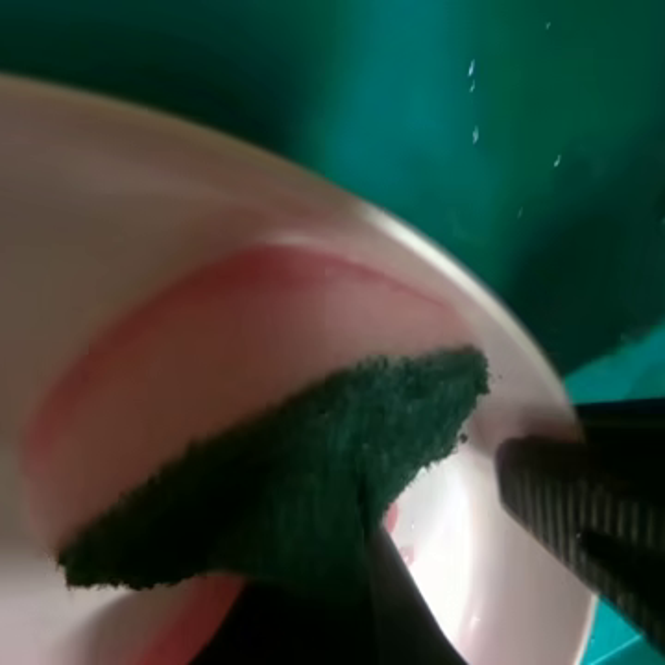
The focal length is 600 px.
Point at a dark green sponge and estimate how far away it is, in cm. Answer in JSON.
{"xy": [257, 508], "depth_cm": 8.1}
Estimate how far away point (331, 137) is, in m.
0.076
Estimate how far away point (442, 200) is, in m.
0.085
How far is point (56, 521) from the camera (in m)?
0.087
